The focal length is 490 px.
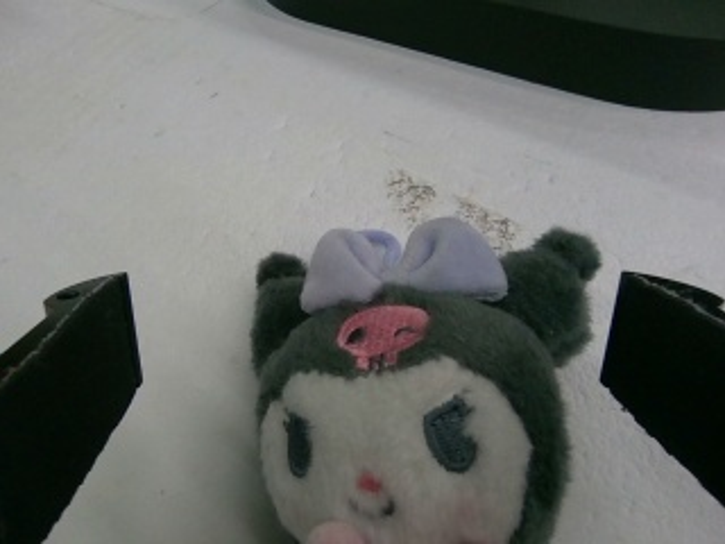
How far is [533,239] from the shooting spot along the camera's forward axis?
17.2 centimetres

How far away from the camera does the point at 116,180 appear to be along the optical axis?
0.637 feet

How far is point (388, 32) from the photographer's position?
0.237m

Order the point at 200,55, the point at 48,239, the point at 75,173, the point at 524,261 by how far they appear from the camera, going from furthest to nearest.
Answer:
the point at 200,55
the point at 75,173
the point at 48,239
the point at 524,261

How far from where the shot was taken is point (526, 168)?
0.624 feet

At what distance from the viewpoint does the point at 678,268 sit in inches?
6.45

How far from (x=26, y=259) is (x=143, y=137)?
7.2 cm

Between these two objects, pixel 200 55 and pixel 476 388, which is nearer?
pixel 476 388

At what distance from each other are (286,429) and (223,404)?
0.181 feet

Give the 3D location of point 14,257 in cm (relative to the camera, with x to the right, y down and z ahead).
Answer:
(-13.1, -0.6, 17.3)

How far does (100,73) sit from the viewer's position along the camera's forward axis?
0.779 feet

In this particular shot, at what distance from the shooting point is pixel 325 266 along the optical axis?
0.380ft

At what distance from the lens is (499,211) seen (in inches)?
7.04

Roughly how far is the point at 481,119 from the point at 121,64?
0.593ft

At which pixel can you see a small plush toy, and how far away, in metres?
(413, 384), 0.087 metres

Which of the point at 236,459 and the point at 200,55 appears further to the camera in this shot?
the point at 200,55

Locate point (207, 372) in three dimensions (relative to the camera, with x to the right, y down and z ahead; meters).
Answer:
(-0.047, 0.031, 0.146)

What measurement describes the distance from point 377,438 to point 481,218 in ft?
0.367
